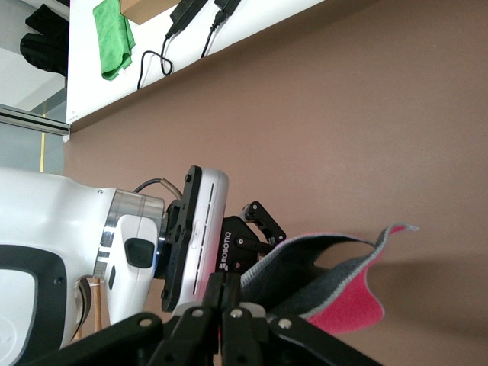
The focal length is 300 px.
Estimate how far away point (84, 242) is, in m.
0.267
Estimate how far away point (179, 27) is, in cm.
79.5
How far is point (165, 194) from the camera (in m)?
0.775
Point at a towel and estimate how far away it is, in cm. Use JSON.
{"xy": [334, 299], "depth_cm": 18.6}
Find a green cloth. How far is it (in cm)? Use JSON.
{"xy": [116, 38], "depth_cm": 94.2}
